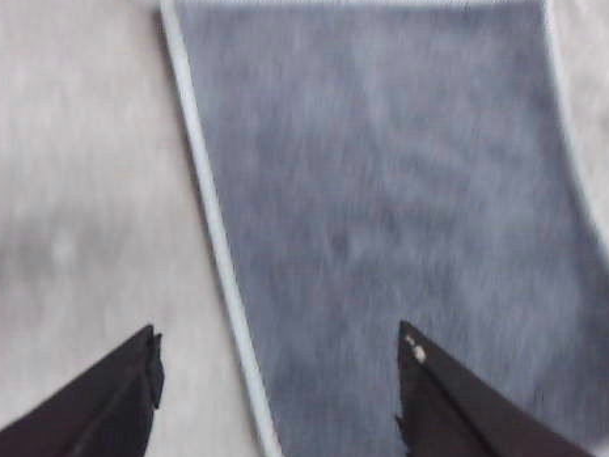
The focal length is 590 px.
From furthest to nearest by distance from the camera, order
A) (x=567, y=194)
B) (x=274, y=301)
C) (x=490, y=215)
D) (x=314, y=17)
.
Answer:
(x=567, y=194) → (x=490, y=215) → (x=314, y=17) → (x=274, y=301)

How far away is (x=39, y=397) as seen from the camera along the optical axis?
7.72 inches

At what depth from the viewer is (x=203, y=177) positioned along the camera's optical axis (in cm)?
24.1

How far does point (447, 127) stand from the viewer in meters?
0.316

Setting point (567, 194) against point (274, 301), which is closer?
point (274, 301)

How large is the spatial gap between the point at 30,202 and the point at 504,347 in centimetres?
22.4

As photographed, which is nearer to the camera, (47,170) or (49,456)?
(49,456)

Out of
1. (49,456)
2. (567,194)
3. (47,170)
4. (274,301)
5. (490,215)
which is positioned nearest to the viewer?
(49,456)

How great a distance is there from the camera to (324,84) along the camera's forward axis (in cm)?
28.2

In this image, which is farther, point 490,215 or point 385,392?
point 490,215

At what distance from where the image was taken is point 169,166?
235mm

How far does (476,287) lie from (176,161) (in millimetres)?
159

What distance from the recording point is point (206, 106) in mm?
247

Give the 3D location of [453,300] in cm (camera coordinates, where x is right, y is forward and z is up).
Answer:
(7.1, 28.8, -3.4)

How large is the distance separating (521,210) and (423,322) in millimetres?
99

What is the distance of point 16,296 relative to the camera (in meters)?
0.198

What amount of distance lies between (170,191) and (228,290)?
45 mm

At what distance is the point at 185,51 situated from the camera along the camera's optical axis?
24.8 centimetres

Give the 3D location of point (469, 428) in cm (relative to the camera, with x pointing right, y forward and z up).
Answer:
(2.4, 8.8, -2.9)

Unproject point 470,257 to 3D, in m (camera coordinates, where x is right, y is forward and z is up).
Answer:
(0.083, 0.302, -0.014)

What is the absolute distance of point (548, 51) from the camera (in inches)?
14.22

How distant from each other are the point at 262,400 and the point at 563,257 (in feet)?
0.647

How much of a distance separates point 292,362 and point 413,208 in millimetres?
99
